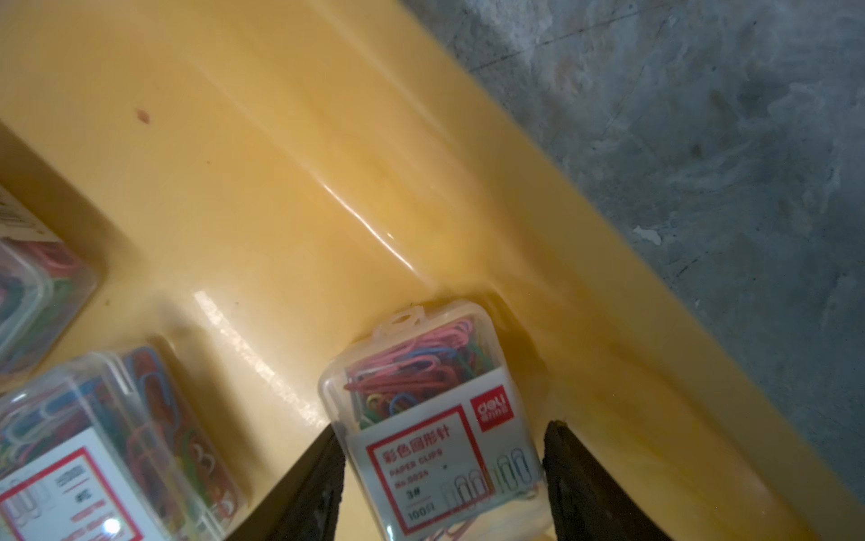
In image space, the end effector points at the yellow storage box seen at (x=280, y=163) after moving up.
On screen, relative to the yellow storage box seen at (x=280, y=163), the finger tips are lower.
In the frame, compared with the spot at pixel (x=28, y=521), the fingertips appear higher.
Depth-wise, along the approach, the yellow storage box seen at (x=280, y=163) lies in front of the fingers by 4 centimetres.
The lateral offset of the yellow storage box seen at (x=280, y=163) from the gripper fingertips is 5 centimetres left.
